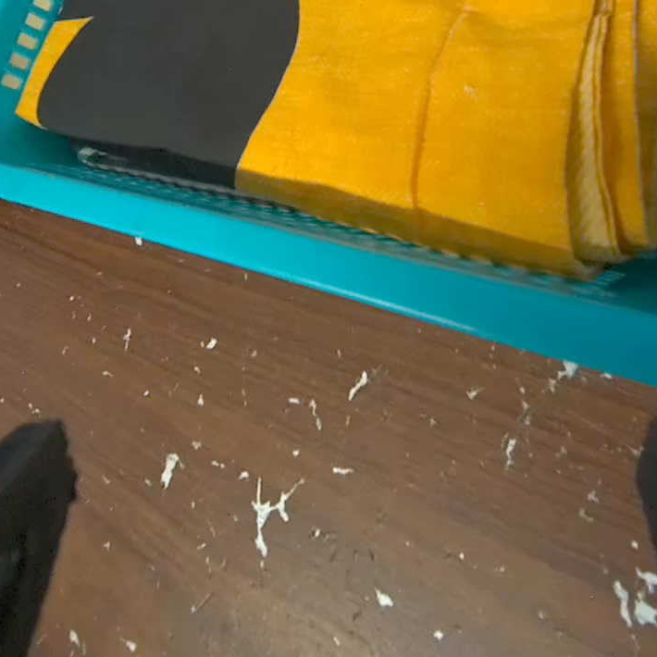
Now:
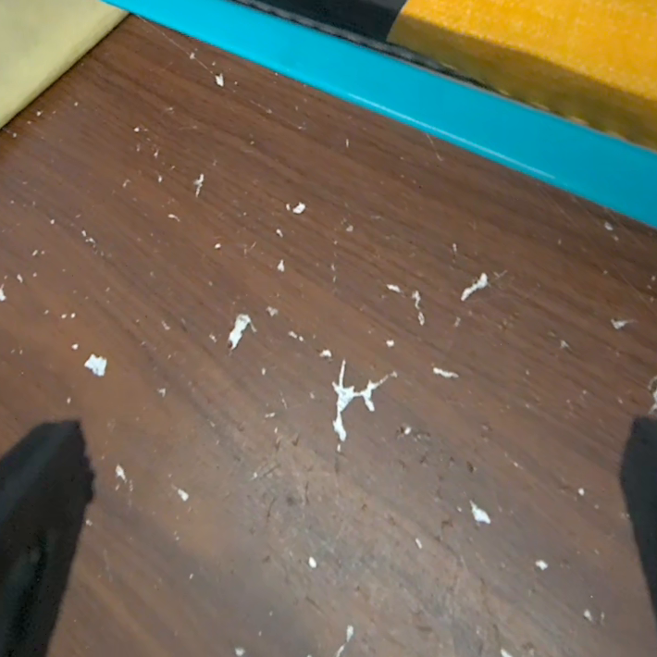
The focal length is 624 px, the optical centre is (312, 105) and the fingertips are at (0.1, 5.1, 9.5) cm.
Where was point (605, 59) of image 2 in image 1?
[371, 182]
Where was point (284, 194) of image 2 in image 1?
[198, 333]
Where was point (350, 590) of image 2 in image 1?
out of view
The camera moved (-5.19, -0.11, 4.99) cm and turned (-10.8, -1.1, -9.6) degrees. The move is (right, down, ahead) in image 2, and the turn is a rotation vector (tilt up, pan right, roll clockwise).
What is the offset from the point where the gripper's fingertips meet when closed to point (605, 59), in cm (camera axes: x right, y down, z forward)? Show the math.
Match in image 1: (371, 182)
Lens distortion: small
With the camera's turn undone = (371, 182) rotated by (10.8, 1.1, 9.6) degrees = (379, 74)
Parallax in x = 379 - 605 = -226 px
Pixels from centre = 379 - 312 = 67 px
Depth = (focal length * move right - pixels from centre * move ahead) / parallax = (624 * (-5.19) - 67 * 4.99) / (-226) = (-3238.56 - 334.33) / (-226) = -3572.89 / (-226) = 15.8 cm
Right of the camera = (x - centre x) * depth / focal length = (605 - 312) * 15.8 / 624 = 7.4 cm
Down from the camera = (y - centre y) * depth / focal length = (59 - 105) * 15.8 / 624 = -1.2 cm
From the fingertips = (right, down, depth) - fingertips = (7.4, -1.2, 15.8) - (0.1, 5.1, 9.5) = (7.3, -6.3, 6.3) cm
Is that point where the fingertips would close? no
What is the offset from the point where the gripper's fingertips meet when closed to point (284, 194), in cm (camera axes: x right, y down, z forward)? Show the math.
Match in image 1: (198, 333)
Lens distortion: small
With the camera's turn undone = (198, 333) rotated by (10.8, 1.1, 9.6) degrees = (190, 187)
Parallax in x = 190 - 284 = -94 px
Pixels from centre = 190 - 312 = -122 px
Depth = (focal length * move right - pixels from centre * move ahead) / parallax = (624 * (-5.19) - (-122) * 4.99) / (-94) = (-3238.56 - (-608.78)) / (-94) = -2629.78 / (-94) = 28.0 cm
Right of the camera ~ -1.2 cm
Down from the camera ~ 3.7 cm
From the fingertips = (right, down, depth) - fingertips = (-1.2, 3.7, 28.0) - (0.1, 5.1, 9.5) = (-1.3, -1.4, 18.5) cm
Is that point where the fingertips would close? no
